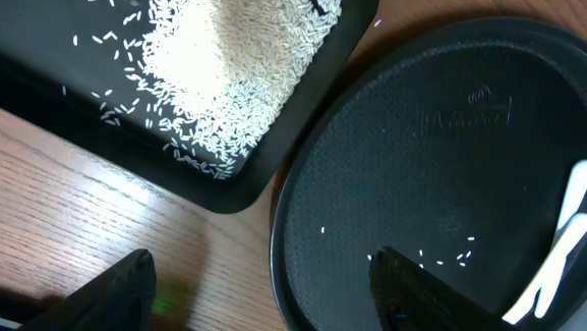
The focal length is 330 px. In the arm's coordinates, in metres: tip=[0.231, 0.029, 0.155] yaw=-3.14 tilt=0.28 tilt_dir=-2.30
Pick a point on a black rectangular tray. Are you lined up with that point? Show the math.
Black rectangular tray: at (13, 10)
Going straight down, the gripper lands at: (221, 139)
Offset right in the picture: about -0.130 m
Offset up in the picture: about 0.088 m
Picture right, in the arm's axes = (cos(yaw), sin(yaw)) = (cos(-3.14), sin(-3.14)) = (-1.000, -0.002)
Picture up, in the arm's axes = (-sin(yaw), cos(yaw)) = (0.002, -1.000)
Move = offset right * picture right + offset up * picture up = -0.130 * (-1.000, -0.002) + 0.088 * (0.002, -1.000) = (0.130, -0.088) m
Goal = tip + move = (0.231, 0.029) + (0.130, -0.088) = (0.361, -0.059) m
Distance to move = sqrt(0.130^2 + (-0.088)^2) = 0.157 m
Lined up (within 0.02 m)? 0.157 >= 0.02, so no
